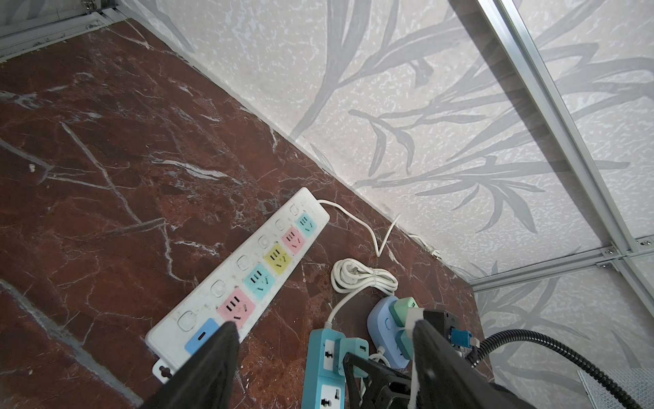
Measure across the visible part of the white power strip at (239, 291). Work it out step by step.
True size ≈ 7.9 cm
Opposite edges: (217, 267), (261, 314)
Size in the image = √((261 − 217)² + (314 − 267)²) = 64 px
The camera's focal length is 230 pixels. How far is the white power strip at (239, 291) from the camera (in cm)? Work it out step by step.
Depth = focal length × true size ÷ size in the image = 230 × 7.9 ÷ 64 = 28.4 cm
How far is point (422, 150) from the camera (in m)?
0.528
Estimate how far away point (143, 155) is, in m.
0.312
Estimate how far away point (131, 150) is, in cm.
30.5
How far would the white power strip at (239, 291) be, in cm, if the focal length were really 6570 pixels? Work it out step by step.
Depth = focal length × true size ÷ size in the image = 6570 × 7.9 ÷ 64 = 811.0 cm
